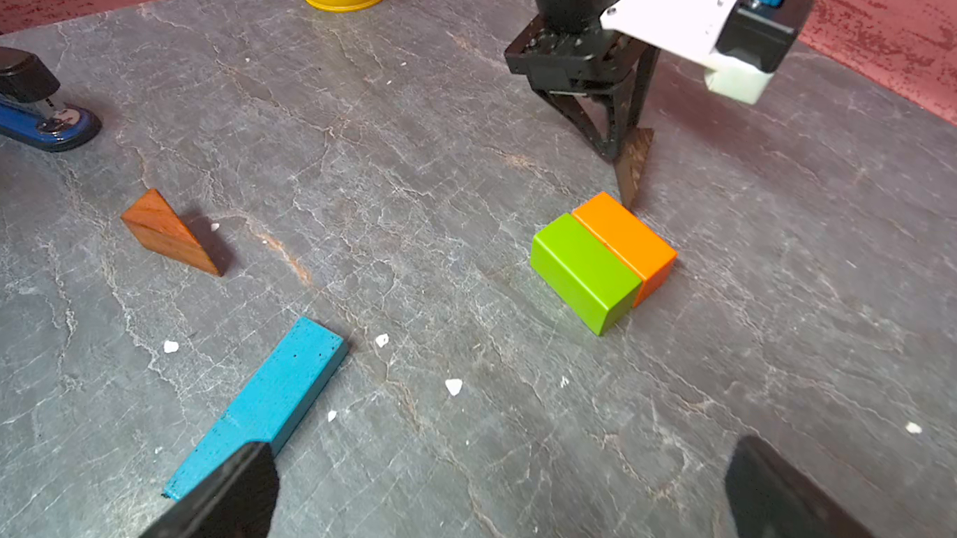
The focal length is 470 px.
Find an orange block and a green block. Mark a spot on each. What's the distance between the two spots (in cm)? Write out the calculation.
Orange block: at (649, 256), depth ~ 27.3 cm
Green block: at (579, 268), depth ~ 26.7 cm
Offset in the image plane ~ 4.2 cm
Depth offset = 27.3 - 26.7 = 0.6 cm
Distance = sqrt(offset in the image plane**2 + depth offset**2) = sqrt(4.2**2 + 0.6**2) = 4.2 cm
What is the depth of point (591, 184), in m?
0.349
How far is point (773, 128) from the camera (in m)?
0.396
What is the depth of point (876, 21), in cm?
45.3
